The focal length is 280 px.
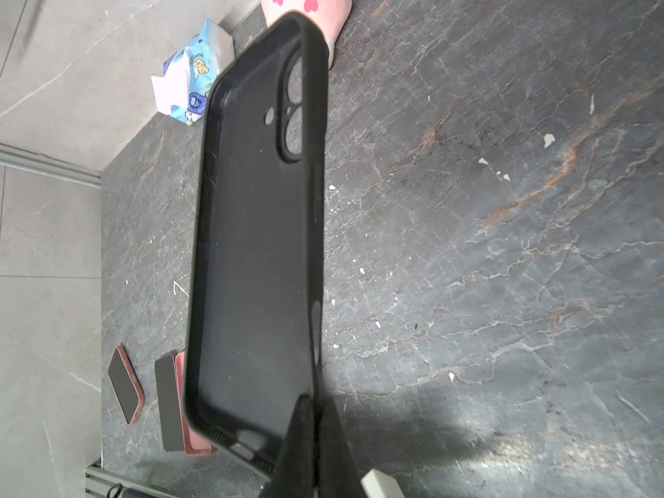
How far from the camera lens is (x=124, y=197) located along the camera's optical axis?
65.9 centimetres

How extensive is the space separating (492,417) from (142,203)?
71.0cm

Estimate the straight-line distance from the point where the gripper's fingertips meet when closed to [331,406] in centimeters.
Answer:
1.2

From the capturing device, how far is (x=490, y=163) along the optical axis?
0.262 m

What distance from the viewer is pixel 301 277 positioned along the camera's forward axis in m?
0.101

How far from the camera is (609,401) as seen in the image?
210 mm

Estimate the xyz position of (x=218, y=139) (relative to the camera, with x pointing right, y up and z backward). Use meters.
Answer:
(-0.061, 0.055, -0.146)

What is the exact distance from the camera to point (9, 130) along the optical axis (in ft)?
1.985

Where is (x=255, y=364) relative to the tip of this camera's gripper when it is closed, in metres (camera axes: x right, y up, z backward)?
(-0.025, 0.006, -0.019)

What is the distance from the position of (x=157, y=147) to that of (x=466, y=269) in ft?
2.127

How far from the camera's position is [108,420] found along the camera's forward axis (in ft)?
1.981

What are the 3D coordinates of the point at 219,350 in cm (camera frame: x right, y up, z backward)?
(-5.4, -4.5, -12.9)

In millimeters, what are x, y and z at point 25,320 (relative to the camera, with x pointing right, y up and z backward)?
(-728, -158, -617)

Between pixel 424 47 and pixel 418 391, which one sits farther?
pixel 424 47

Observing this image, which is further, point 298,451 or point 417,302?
point 417,302

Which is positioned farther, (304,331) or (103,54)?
(103,54)

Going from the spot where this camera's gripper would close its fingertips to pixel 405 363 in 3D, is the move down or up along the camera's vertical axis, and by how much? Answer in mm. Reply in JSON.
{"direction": "down", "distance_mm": 57}

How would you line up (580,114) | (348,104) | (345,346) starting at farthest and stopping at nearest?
1. (348,104)
2. (345,346)
3. (580,114)

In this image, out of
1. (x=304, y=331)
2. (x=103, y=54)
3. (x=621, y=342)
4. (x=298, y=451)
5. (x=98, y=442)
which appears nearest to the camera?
(x=298, y=451)

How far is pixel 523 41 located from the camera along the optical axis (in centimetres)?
25.7

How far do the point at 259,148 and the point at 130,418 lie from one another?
660mm

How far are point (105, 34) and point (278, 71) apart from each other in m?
0.585

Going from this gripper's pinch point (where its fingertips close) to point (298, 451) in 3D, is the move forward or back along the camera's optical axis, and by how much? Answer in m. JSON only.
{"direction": "back", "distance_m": 0.026}

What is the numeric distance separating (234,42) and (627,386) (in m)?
0.631

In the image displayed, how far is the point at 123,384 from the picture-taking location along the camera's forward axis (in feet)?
1.839

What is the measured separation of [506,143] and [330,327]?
0.806 feet

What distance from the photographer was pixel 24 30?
1.430ft
